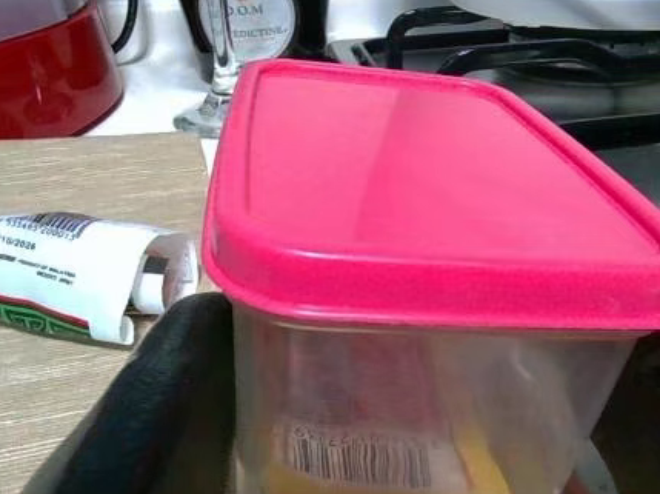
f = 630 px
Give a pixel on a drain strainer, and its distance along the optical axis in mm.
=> I can't answer that: there isn't a drain strainer in the photo.
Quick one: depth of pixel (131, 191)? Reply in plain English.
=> Roughly 248 millimetres from the viewpoint.
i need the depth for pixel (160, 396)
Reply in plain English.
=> It's about 67 millimetres away.
